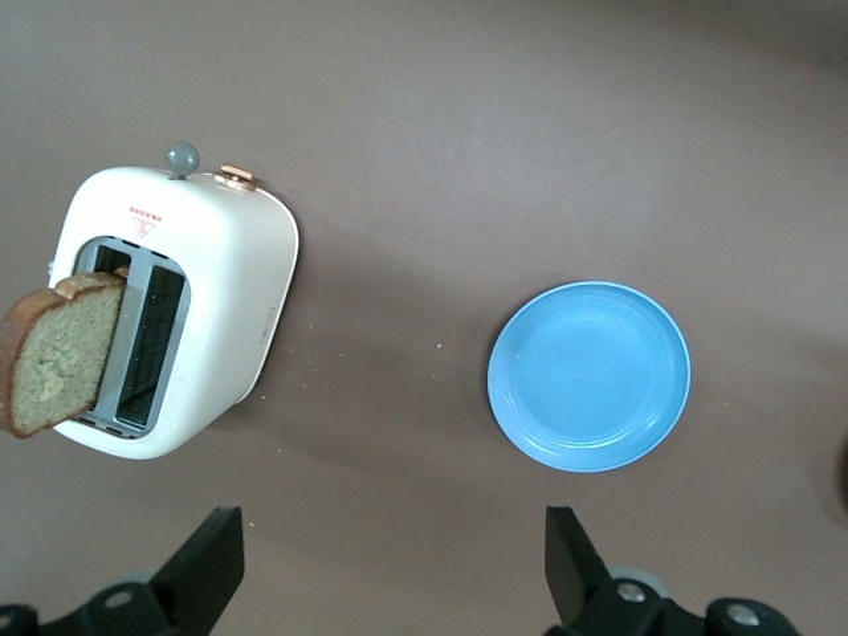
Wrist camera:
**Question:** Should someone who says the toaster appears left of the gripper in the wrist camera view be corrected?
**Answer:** no

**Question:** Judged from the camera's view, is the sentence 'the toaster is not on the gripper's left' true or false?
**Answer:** false

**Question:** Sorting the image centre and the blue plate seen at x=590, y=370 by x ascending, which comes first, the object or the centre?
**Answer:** the centre

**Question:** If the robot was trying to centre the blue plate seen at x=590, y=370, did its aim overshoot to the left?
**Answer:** yes

